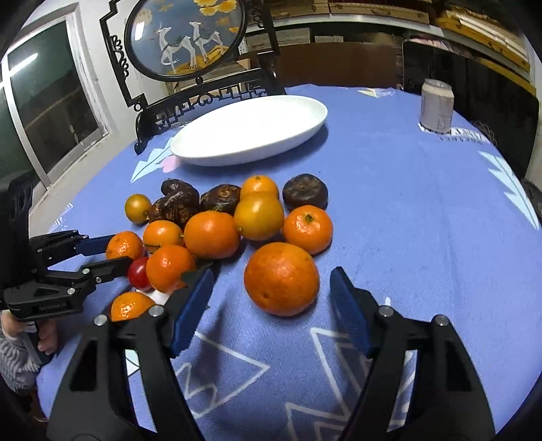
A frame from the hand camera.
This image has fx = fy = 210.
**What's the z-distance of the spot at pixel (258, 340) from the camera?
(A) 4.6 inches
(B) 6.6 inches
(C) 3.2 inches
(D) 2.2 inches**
(A) 4.6 inches

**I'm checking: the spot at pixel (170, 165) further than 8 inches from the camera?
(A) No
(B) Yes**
(B) Yes

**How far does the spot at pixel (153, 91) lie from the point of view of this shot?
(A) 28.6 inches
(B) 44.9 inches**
(B) 44.9 inches

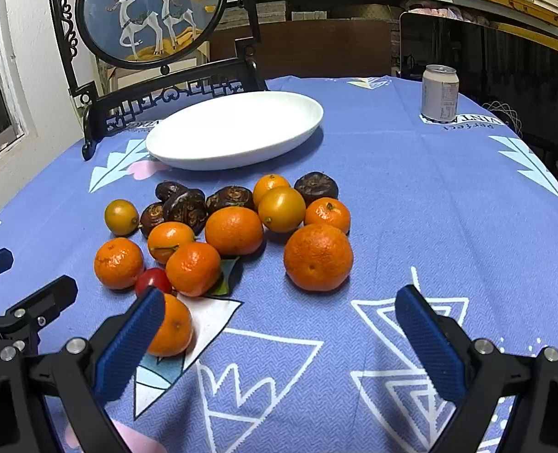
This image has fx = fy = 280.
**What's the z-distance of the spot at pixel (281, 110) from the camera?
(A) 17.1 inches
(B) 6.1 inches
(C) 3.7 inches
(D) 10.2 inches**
(A) 17.1 inches

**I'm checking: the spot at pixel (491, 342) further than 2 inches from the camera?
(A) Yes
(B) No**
(A) Yes

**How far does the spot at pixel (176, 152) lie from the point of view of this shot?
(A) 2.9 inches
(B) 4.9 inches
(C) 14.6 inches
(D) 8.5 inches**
(C) 14.6 inches

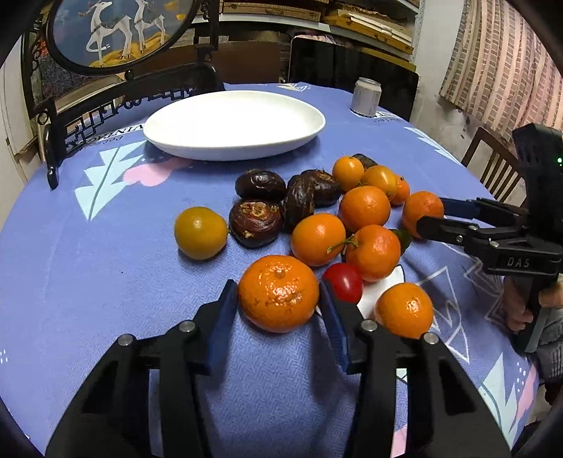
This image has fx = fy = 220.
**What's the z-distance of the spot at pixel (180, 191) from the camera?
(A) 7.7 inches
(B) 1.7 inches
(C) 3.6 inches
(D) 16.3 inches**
(A) 7.7 inches

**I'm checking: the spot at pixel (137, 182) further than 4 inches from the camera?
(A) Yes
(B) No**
(A) Yes

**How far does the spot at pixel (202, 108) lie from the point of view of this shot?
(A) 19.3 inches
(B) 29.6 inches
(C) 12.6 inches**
(C) 12.6 inches

